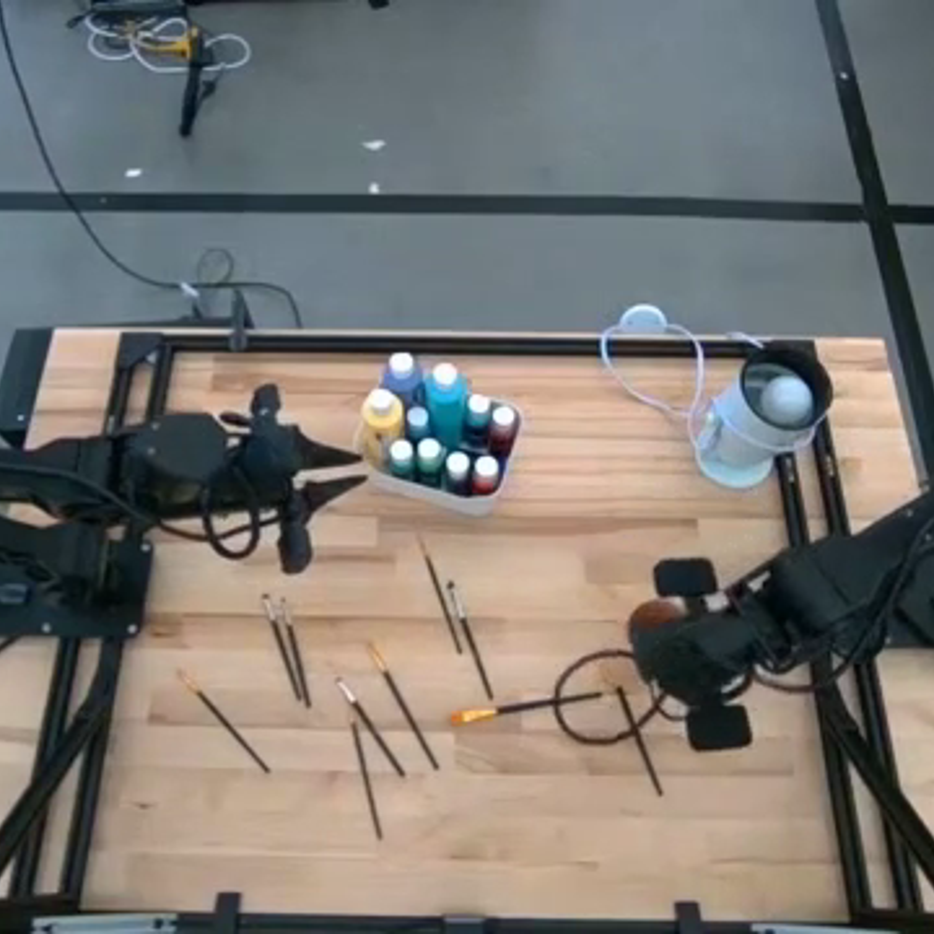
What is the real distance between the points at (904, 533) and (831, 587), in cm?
7.3
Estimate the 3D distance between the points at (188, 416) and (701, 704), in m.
0.540
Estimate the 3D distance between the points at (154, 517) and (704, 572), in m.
0.536
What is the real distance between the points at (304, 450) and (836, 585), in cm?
48.1
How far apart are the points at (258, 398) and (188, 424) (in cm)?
12.4
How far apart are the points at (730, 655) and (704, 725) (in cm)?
12.7
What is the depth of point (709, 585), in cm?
83.1
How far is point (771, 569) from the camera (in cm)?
67.8
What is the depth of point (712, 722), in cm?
76.8
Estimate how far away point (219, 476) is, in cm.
75.3
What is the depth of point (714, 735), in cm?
76.3
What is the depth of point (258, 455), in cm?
73.3
